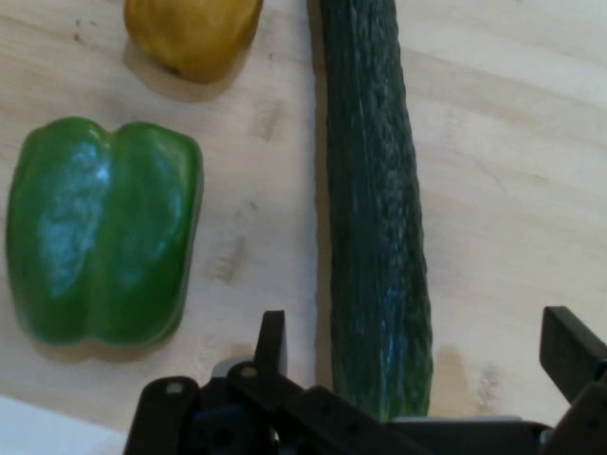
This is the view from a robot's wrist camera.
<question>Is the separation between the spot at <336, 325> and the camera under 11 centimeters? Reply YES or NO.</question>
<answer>NO</answer>
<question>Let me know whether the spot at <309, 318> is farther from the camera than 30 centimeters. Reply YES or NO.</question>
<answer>NO</answer>
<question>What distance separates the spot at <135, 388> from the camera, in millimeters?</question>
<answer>237 millimeters</answer>
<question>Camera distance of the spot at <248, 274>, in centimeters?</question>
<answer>25.5 centimeters</answer>
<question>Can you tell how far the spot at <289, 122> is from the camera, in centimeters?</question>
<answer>27.9 centimeters</answer>
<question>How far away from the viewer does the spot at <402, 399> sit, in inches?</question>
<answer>8.1 inches</answer>
